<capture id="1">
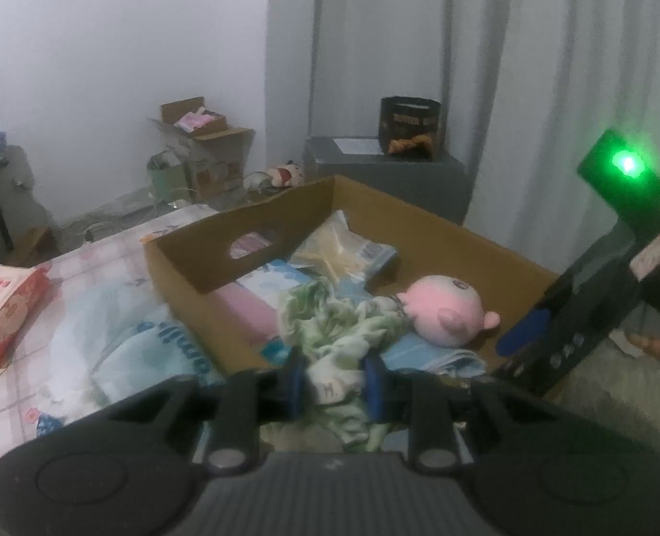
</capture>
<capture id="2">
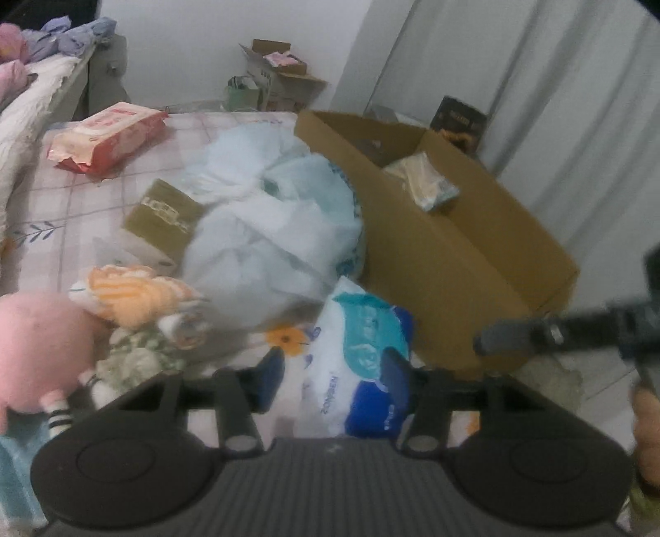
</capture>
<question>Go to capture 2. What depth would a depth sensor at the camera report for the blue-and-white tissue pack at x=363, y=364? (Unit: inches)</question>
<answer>5.7 in</answer>
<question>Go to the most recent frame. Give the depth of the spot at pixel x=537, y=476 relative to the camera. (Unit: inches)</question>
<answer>1.7 in</answer>
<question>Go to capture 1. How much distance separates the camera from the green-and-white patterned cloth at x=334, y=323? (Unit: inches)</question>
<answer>5.5 in</answer>
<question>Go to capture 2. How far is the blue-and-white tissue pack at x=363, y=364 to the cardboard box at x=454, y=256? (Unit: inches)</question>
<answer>5.4 in</answer>
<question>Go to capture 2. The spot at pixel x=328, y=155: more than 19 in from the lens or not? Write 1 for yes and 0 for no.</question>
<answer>0</answer>
